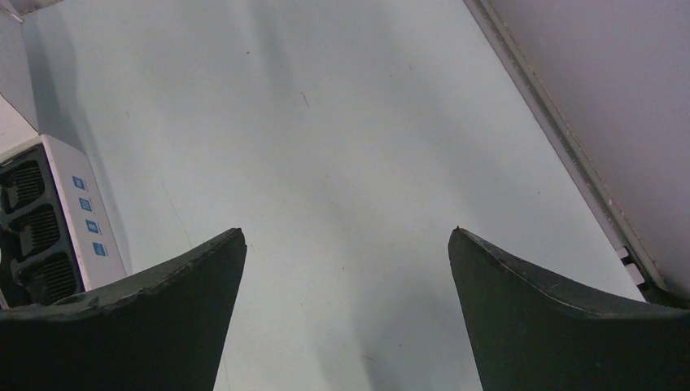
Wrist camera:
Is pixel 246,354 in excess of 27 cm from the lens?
Yes.
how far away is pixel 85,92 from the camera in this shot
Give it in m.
0.475
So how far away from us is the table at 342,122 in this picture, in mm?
428
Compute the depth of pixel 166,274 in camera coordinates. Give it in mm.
93
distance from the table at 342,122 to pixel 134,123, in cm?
27.4
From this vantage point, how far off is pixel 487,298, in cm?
11.0
